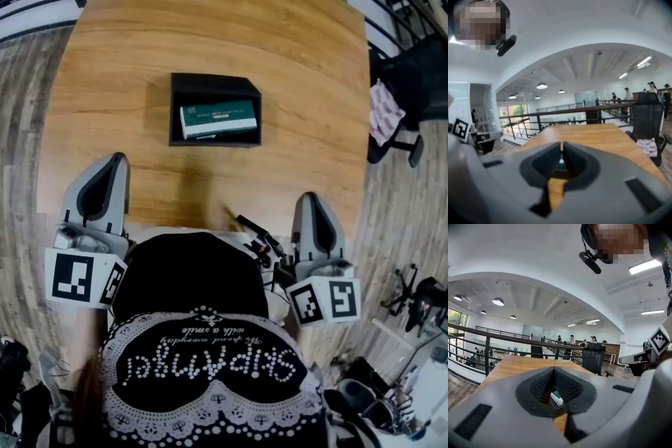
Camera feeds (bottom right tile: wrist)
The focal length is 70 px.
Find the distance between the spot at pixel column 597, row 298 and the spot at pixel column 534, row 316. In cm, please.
550.4cm
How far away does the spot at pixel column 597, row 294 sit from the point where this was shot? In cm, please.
192.6cm
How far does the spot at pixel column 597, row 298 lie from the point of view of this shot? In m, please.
1.852m
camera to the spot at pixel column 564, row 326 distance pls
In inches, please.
268.8in
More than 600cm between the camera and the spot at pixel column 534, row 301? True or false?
False
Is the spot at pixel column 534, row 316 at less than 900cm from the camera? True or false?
True
